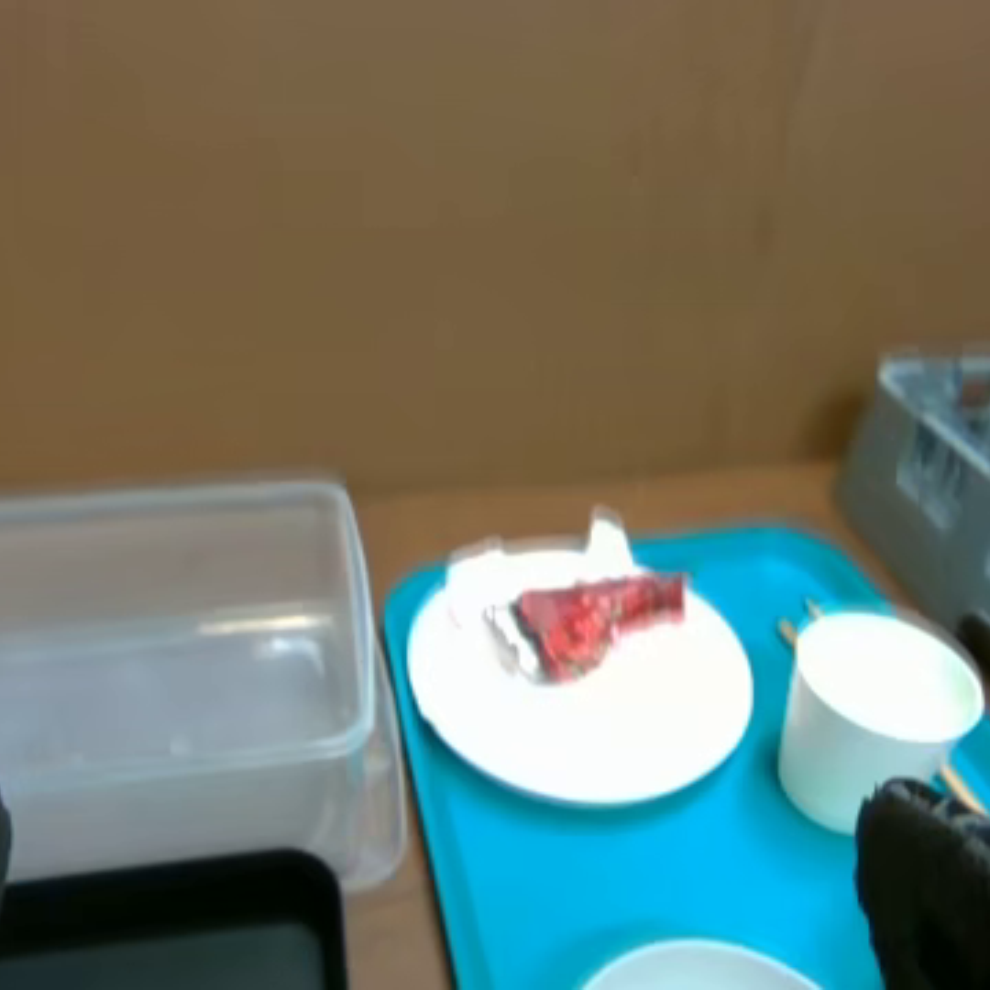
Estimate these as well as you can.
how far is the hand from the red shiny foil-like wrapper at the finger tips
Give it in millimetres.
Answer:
About 380 mm
